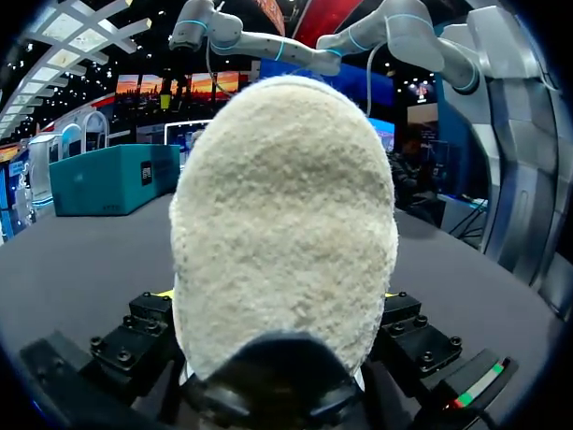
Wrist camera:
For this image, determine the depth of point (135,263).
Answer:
about 16.4 centimeters
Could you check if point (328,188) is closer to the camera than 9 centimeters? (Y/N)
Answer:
Y
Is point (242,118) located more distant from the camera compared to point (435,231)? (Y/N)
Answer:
N
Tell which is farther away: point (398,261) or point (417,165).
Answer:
point (417,165)
